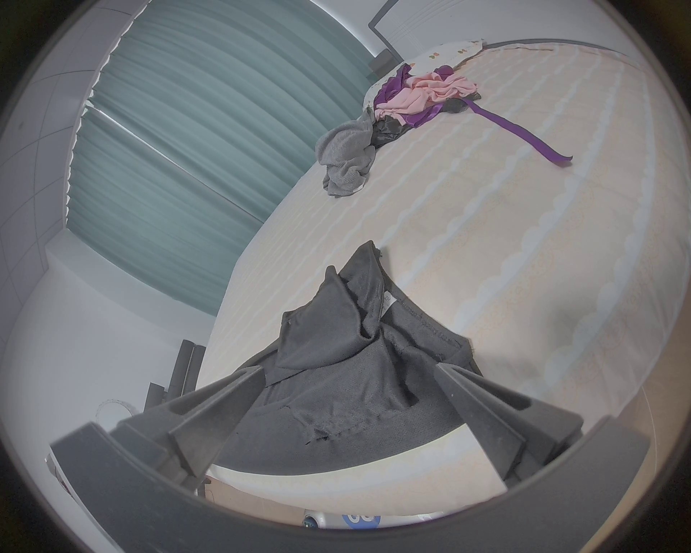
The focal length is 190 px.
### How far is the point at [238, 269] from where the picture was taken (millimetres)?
Approx. 1170 millimetres.

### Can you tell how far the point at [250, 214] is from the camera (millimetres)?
Approx. 1566 millimetres.

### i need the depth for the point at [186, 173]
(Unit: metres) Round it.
Approx. 1.16 metres.

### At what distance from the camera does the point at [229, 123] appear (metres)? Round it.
Approx. 1.03 metres.

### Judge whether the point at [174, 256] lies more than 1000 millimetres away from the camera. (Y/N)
Y.

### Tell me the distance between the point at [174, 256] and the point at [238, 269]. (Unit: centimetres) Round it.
Approx. 126 centimetres.

